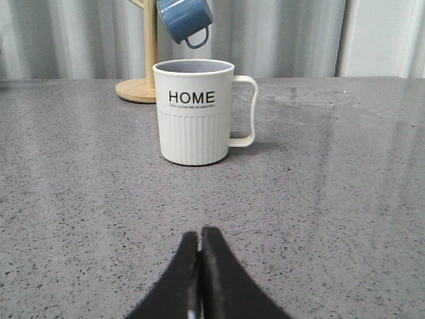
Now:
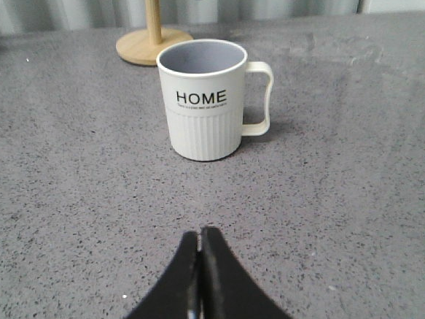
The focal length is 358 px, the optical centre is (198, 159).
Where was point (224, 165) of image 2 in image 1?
[211, 169]
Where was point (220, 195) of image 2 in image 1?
[206, 189]
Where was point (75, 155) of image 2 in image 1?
[66, 159]
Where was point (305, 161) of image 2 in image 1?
[289, 168]
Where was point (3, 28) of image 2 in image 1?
[12, 75]
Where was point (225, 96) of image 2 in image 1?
[214, 98]
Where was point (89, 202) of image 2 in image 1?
[76, 192]
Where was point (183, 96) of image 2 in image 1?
[175, 96]
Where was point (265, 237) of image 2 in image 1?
[249, 220]
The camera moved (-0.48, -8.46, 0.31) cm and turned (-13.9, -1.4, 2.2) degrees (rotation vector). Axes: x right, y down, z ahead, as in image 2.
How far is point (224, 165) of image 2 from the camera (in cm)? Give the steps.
Match in image 1: (211, 169)
Lens distortion: small
Without the rotation = (211, 169) rotated by (13.9, 1.4, -2.2) degrees = (219, 80)
Parallax in y = 80 − 165 = -85 px
Pixels from centre = 80 − 159 = -79 px
Depth = (focal length × move down − pixels from centre × move ahead) / parallax = (358 × (-8.46) − (-79) × 0.31) / (-85) = (-3028.68 − (-24.49)) / (-85) = -3004.19 / (-85) = 35.3 cm
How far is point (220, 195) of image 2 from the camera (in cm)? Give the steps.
Match in image 1: (206, 189)
Lens distortion: small
Without the rotation = (206, 189) rotated by (13.9, 1.4, -2.2) degrees = (214, 101)
Parallax in y = 101 − 195 = -94 px
Pixels from centre = 101 − 159 = -58 px
Depth = (focal length × move down − pixels from centre × move ahead) / parallax = (358 × (-8.46) − (-58) × 0.31) / (-94) = (-3028.68 − (-17.98)) / (-94) = -3010.7 / (-94) = 32.0 cm
